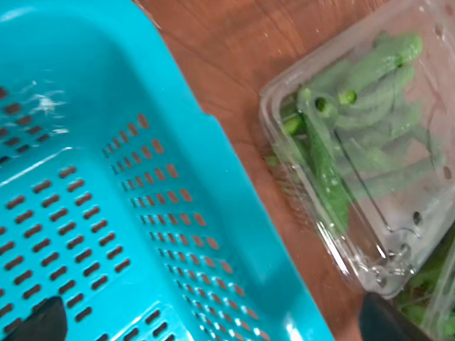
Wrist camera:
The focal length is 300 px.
With respect to the gripper tips, the lateral displacement of the blue basket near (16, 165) is 0.109 meters left.
The forward distance from the fingertips along the tool axis to the blue basket is 0.076 meters.
